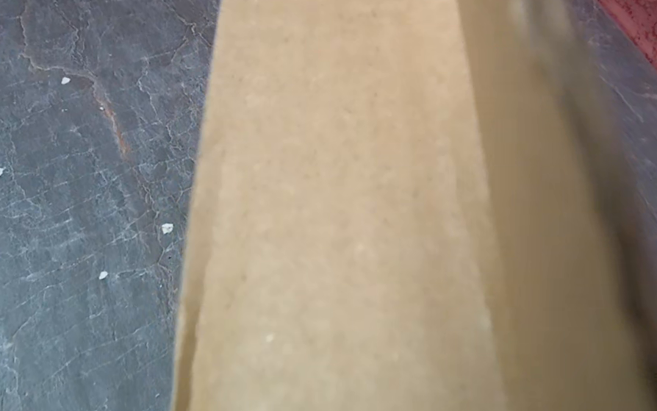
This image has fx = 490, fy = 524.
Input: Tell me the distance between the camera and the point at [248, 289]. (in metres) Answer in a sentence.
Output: The point at [248, 289] has a depth from the camera of 0.078 m.
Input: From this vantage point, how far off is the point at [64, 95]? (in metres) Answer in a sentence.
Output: The camera sees the point at [64, 95] at a depth of 0.365 m.
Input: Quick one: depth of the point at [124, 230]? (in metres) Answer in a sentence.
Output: From where the picture was taken, the point at [124, 230] is about 0.325 m away.
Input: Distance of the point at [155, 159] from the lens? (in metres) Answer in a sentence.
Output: From the viewpoint of this photo, the point at [155, 159] is 0.352 m away.
